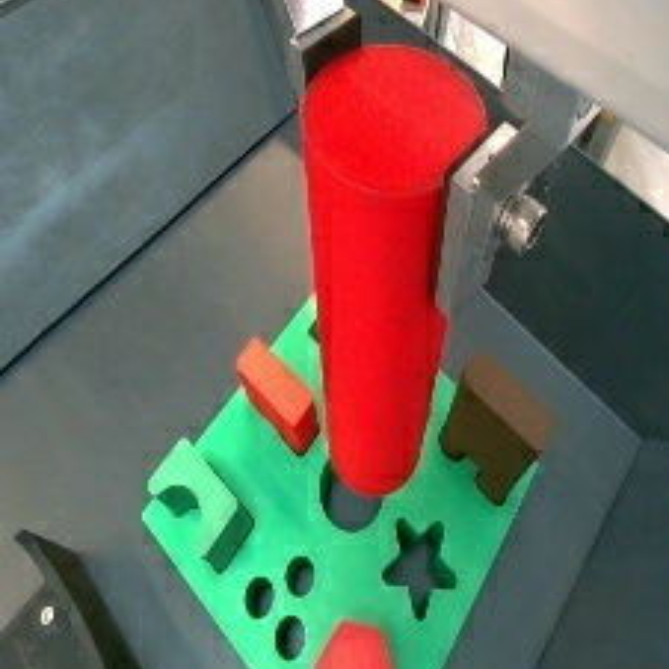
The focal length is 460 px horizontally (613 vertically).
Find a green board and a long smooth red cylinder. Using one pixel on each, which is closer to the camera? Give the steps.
Green board: pixel (442, 507), depth ≈ 36.9 cm
Long smooth red cylinder: pixel (383, 125), depth ≈ 12.0 cm
Depths: 12.0 < 36.9
Answer: long smooth red cylinder
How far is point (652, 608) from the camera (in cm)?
34.5
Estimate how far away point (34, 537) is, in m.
0.338
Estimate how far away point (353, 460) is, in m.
0.203
